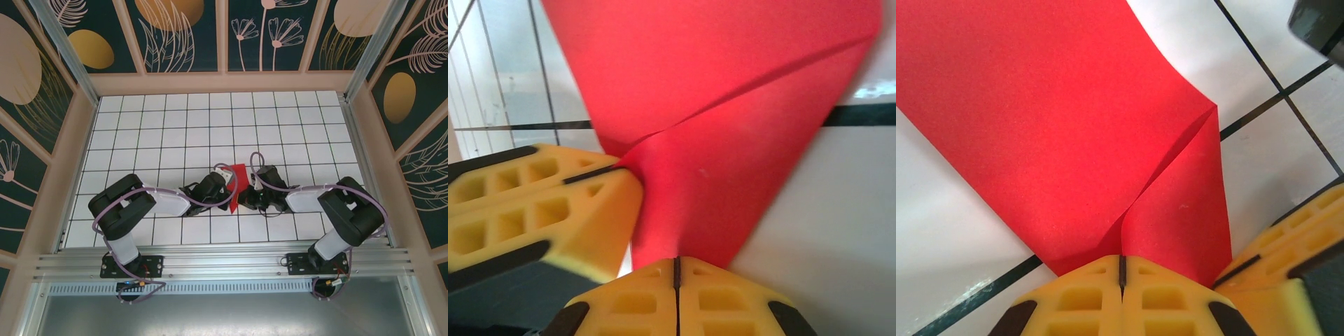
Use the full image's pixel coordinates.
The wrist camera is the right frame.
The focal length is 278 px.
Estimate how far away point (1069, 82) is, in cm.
11.0
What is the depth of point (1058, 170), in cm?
9.9
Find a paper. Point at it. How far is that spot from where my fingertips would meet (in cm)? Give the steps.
Where the fingertips would meet: pixel (1122, 270), depth ≈ 9.4 cm
Paper: pixel (1057, 133), depth ≈ 10.3 cm
Forward = object depth − fingertip depth = 10.3 − 9.4 = 0.9 cm
Right of the fingertips ≈ -2.4 cm
Down from the fingertips ≈ -4.8 cm
Total distance = √(forward² + right² + down²) = √(0.9² + (-2.4)² + (-4.8)²) = 5.4 cm
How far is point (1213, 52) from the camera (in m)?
0.14
